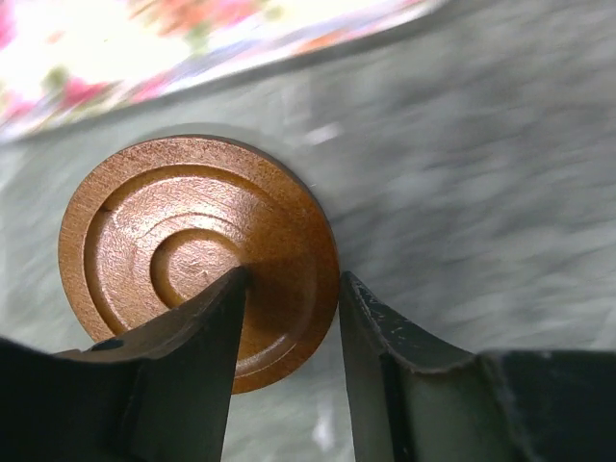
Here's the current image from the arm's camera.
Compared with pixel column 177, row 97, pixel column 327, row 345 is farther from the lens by 3.1 centimetres.
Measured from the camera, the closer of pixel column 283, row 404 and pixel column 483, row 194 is pixel column 483, row 194.
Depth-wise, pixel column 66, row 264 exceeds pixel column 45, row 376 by 10.8 centimetres.
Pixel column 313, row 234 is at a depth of 14.3 centimetres.
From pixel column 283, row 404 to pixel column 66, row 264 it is 11.2 centimetres.
